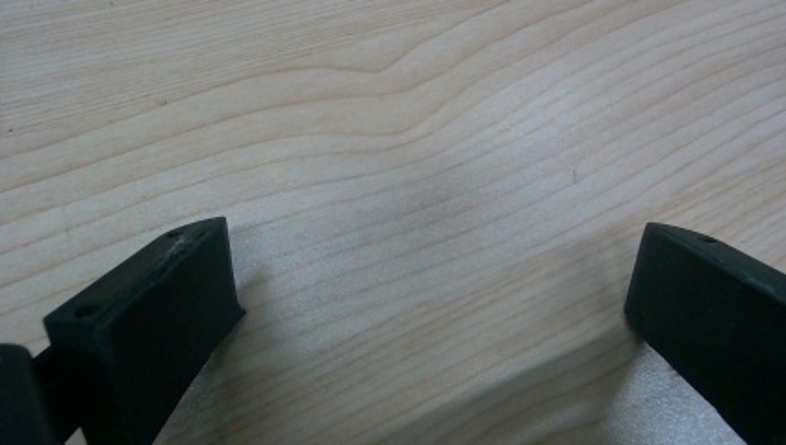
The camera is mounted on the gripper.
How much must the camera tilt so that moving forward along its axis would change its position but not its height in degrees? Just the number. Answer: 66
